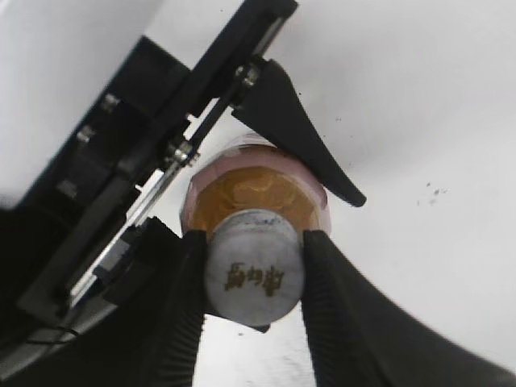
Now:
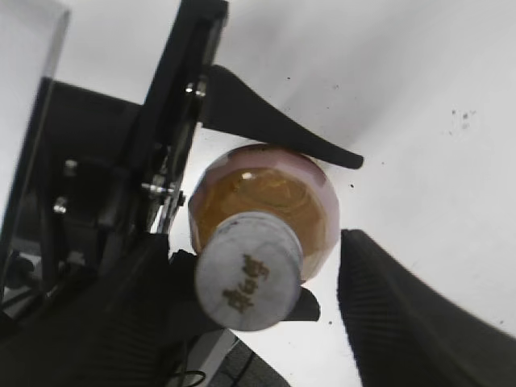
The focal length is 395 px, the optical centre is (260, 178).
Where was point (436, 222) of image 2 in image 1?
[378, 275]
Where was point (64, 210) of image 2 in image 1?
[86, 140]
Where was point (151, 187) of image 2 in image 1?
[177, 151]
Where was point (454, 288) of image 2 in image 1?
hidden
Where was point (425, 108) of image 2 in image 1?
[405, 170]
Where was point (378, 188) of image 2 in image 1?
[339, 227]
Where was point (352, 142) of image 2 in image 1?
hidden
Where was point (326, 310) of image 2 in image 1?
hidden
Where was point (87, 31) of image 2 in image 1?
out of view
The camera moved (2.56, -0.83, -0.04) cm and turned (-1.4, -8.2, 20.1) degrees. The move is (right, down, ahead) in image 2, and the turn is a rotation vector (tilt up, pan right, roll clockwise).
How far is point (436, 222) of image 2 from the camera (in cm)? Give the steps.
Same point in image 1: (378, 275)
Lens distortion: small
Without the rotation = (378, 275) rotated by (1.4, 8.2, -20.1) degrees = (468, 211)
Parallax in x = 468 - 436 = 32 px
Pixels from centre = 468 - 260 = 208 px
Depth = (focal length * move right - pixels from centre * move ahead) / parallax = (395 * 2.56 - 208 * (-0.04)) / 32 = (1011.2 - (-8.32)) / 32 = 1019.52 / 32 = 31.9 cm
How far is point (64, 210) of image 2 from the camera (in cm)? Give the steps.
Same point in image 1: (86, 140)
Lens distortion: small
Without the rotation = (86, 140) rotated by (1.4, 8.2, -20.1) degrees = (145, 182)
Parallax in x = 145 - 64 = 81 px
Pixels from centre = 145 - 260 = -115 px
Depth = (focal length * move right - pixels from centre * move ahead) / parallax = (395 * 2.56 - (-115) * (-0.04)) / 81 = (1011.2 - 4.6) / 81 = 1006.6 / 81 = 12.4 cm
